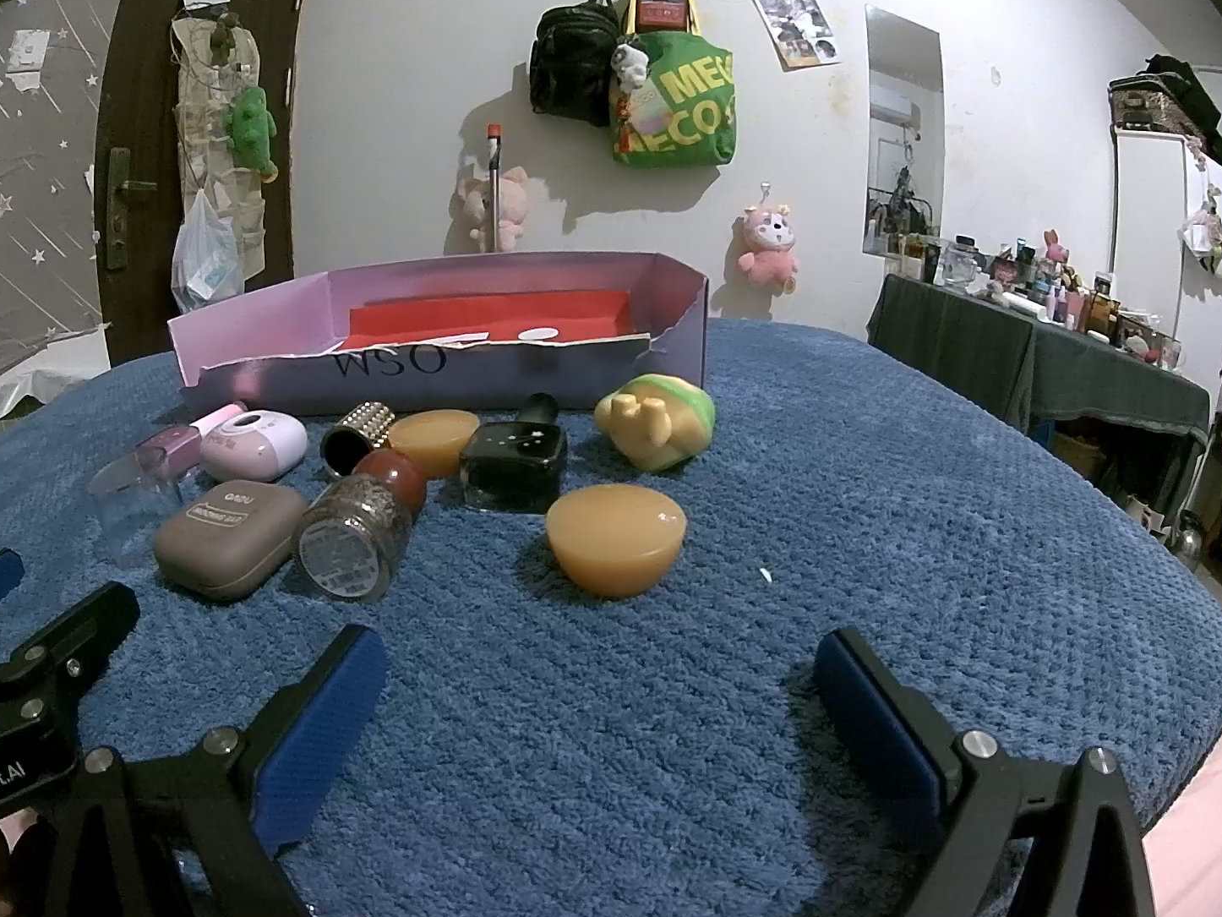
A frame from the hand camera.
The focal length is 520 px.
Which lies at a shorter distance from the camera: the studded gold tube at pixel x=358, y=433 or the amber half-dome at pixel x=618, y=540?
The amber half-dome.

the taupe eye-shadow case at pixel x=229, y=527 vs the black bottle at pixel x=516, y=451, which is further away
The black bottle.

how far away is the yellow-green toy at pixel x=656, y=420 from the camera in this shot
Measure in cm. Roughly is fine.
18 cm.

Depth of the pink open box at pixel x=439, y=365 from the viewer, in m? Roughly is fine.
0.23 m.

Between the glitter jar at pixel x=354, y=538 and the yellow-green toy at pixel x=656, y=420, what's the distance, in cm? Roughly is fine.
11 cm.

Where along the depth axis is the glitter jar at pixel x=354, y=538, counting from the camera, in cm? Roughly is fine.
12 cm.

